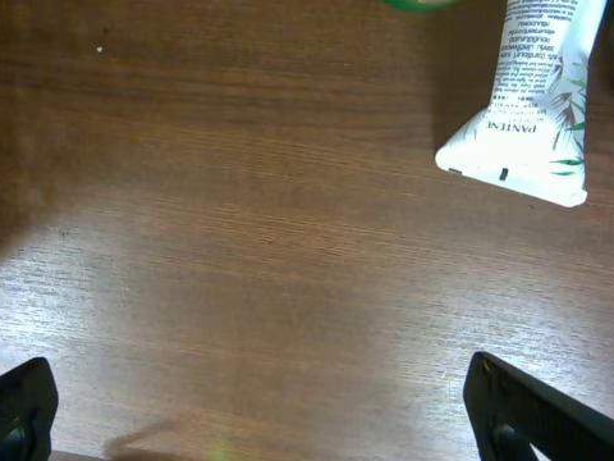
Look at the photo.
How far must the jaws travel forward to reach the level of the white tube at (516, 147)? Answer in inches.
5.2 in

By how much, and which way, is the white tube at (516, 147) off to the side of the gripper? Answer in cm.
right by 12.6 cm

